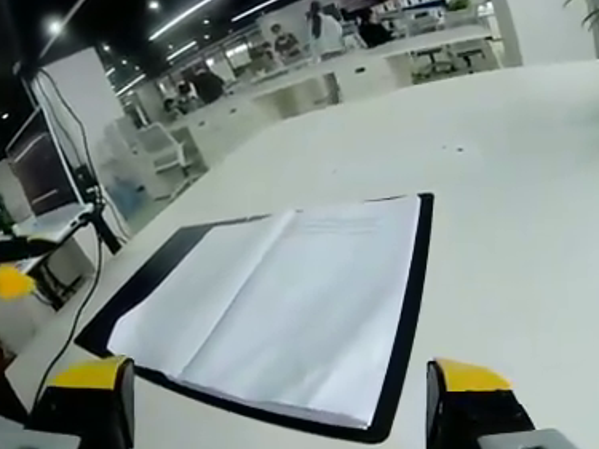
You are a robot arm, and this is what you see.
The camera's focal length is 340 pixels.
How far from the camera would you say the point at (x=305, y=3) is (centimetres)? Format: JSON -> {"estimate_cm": 472.2}
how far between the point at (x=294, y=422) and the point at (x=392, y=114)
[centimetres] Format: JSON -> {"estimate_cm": 73.9}
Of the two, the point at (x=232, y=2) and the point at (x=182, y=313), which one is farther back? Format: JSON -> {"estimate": "point at (x=232, y=2)"}
